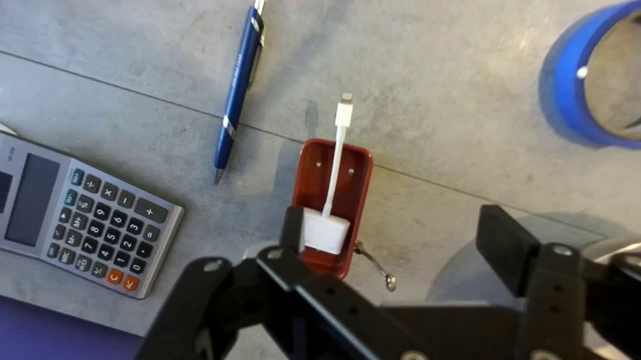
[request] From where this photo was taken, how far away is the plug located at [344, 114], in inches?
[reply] Estimated at 10.3 inches.
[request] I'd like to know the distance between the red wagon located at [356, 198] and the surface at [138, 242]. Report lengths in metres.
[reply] About 0.199 metres.
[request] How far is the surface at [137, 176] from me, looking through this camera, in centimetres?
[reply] 32.2 centimetres.
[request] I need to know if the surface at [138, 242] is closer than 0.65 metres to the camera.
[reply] yes
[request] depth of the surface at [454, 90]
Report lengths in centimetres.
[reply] 28.3 centimetres.
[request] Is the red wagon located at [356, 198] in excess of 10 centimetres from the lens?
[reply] yes
